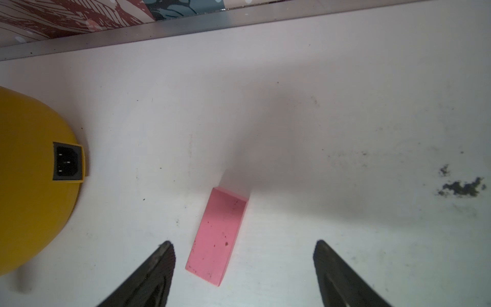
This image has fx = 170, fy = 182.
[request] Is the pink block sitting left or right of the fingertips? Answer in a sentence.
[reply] To reach the pink block, the hand has to go left.
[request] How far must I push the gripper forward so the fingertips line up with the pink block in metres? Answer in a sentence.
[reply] The gripper's remaining advance to be level with the pink block is 0.026m.
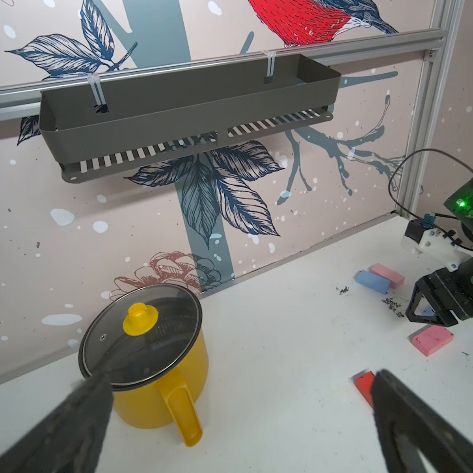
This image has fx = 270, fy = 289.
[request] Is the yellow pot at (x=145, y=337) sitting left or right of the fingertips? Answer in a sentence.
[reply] To reach the yellow pot, the hand has to go left.
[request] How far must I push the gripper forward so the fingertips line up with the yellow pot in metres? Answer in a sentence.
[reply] The gripper's remaining advance to be level with the yellow pot is 0.199m.
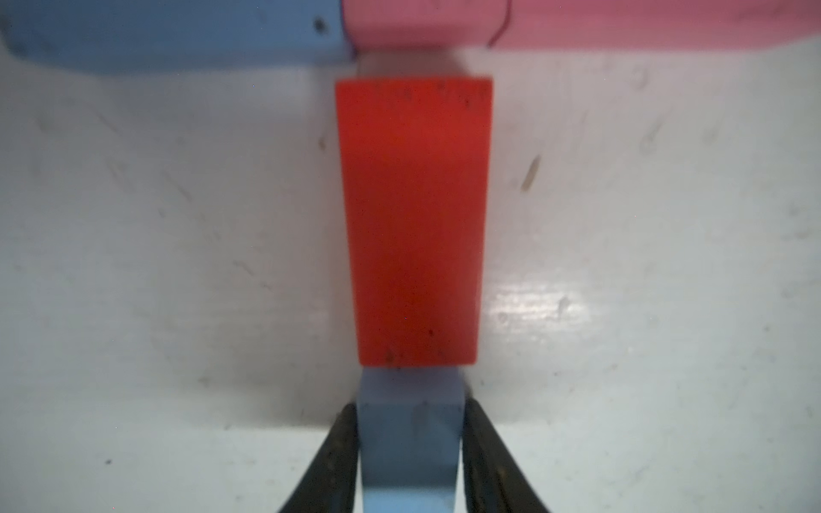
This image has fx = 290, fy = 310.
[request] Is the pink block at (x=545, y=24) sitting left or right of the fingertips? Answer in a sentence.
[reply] To reach the pink block at (x=545, y=24), the hand has to go right.
